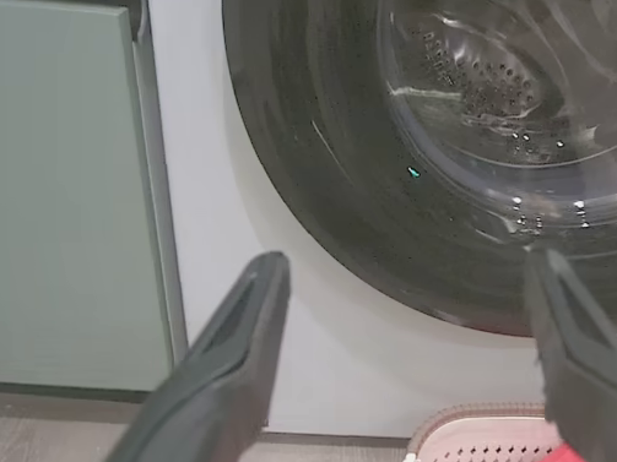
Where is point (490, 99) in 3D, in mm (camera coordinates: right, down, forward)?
(142, -104, 462)

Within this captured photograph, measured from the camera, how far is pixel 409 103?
1.522 feet

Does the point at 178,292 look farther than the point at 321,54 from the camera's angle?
Yes

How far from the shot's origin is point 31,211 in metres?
0.544

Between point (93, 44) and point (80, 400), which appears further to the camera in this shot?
point (80, 400)

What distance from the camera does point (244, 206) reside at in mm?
514

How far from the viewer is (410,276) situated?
19.37 inches

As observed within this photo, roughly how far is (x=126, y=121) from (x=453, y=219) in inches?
10.20

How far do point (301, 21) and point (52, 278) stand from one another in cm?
34.0

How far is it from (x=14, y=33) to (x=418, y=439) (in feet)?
1.451

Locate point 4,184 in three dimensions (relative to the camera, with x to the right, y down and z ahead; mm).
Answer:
(-238, -38, 529)

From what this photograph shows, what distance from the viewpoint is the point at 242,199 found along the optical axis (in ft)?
1.672

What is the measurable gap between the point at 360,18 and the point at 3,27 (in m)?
0.243

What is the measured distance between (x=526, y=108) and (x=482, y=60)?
0.186 feet

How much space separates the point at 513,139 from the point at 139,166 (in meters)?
0.299

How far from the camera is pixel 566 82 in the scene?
44.6cm

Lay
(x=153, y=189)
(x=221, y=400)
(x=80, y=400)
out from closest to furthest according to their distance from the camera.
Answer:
(x=221, y=400) → (x=153, y=189) → (x=80, y=400)

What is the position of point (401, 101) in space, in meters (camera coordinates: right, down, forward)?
(0.071, -0.101, 0.462)

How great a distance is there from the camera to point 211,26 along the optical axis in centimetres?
42.5

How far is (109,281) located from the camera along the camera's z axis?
0.583 metres

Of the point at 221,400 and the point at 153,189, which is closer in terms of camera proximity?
the point at 221,400

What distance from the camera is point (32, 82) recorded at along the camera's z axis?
0.469 meters

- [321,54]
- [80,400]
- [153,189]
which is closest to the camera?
[321,54]
